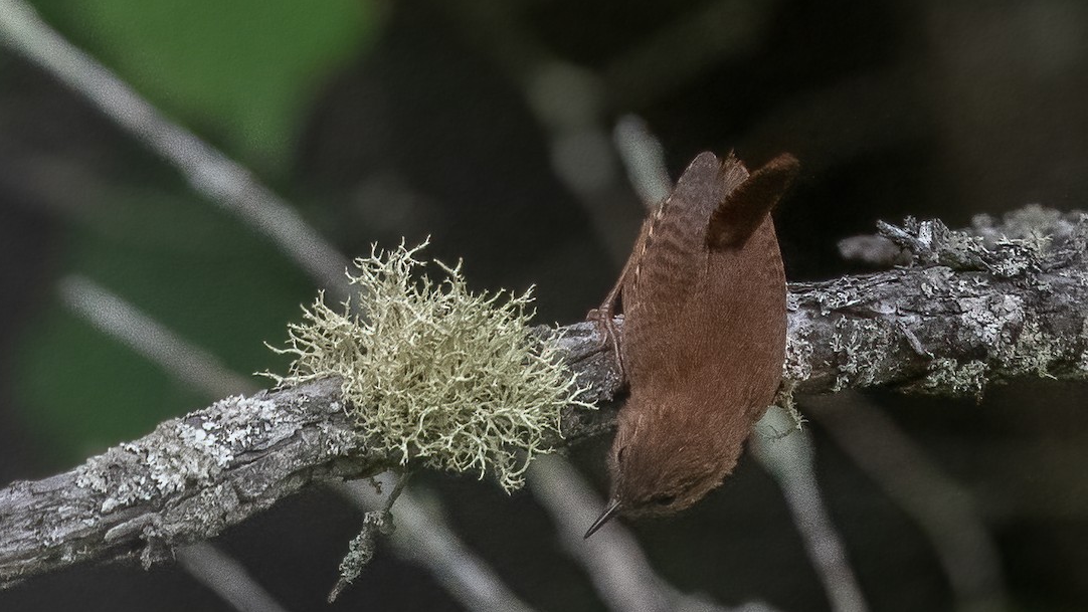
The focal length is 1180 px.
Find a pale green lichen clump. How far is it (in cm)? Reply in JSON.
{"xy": [438, 367], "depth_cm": 26.9}
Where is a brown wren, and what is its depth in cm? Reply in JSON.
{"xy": [697, 333], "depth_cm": 27.3}
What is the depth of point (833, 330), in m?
0.297
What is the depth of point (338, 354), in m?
0.279
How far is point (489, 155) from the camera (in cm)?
28.9
